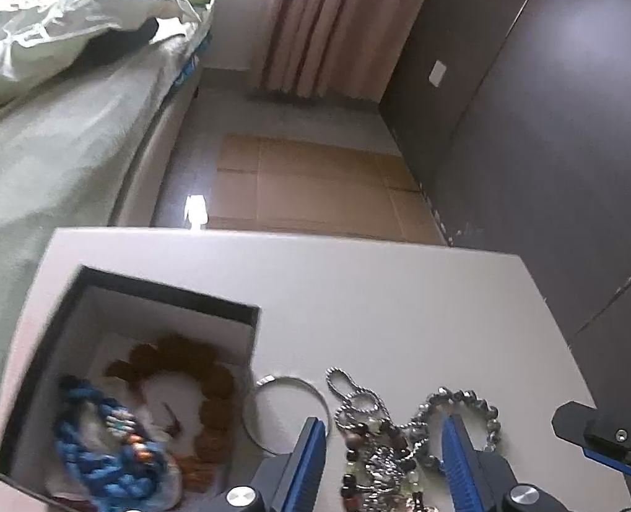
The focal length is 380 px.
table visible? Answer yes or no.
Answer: yes
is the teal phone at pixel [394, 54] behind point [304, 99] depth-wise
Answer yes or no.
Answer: can't see any teal phone
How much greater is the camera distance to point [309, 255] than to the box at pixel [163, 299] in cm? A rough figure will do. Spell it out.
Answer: eleven centimetres
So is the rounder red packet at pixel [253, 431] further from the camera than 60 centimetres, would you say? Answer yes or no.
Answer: no rounder red packet visible
